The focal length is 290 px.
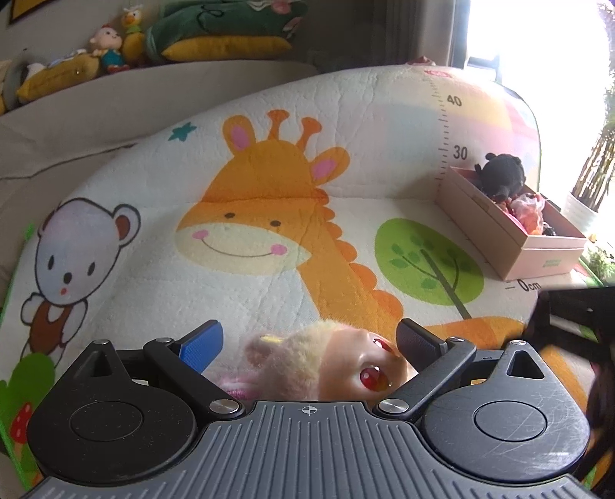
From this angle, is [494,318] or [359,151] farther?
[359,151]

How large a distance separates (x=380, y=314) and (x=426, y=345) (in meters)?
0.146

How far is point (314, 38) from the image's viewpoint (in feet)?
2.870

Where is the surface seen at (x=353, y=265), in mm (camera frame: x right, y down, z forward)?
(46, 12, 298)

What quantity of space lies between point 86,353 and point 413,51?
0.894 meters

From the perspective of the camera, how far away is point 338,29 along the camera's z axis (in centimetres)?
87.4

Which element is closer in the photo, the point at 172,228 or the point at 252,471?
the point at 252,471

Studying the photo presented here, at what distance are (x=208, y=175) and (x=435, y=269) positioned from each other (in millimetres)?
313

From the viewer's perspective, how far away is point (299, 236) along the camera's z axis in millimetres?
333

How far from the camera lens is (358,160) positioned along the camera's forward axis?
1.306 feet

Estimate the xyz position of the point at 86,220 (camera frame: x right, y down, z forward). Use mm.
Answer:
(-325, -49, 326)

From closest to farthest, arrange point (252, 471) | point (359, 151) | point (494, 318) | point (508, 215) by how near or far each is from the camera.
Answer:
1. point (252, 471)
2. point (494, 318)
3. point (508, 215)
4. point (359, 151)

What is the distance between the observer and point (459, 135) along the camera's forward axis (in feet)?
1.347

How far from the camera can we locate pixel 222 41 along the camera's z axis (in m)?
0.714

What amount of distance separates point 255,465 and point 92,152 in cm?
113.0

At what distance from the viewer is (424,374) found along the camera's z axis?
7.5cm

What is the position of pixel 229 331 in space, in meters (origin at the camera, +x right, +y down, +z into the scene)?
(-0.063, 0.062, 0.217)

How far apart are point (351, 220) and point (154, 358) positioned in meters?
0.319

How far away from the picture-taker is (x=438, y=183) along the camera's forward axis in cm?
43.4

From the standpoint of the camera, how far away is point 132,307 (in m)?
0.231

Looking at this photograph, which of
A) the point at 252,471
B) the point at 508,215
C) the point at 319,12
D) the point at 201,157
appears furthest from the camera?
the point at 319,12

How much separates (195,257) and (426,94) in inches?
17.17

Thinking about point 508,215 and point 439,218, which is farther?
point 439,218
